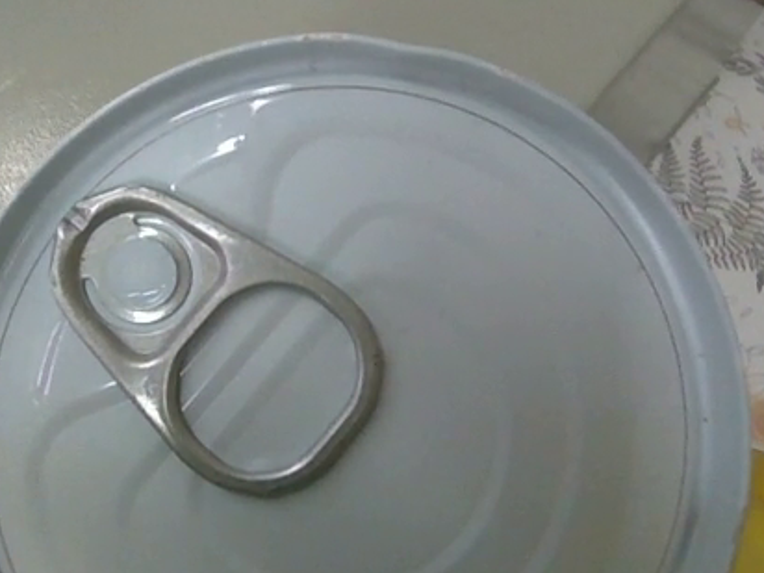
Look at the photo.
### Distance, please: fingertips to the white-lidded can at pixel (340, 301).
0.025 meters

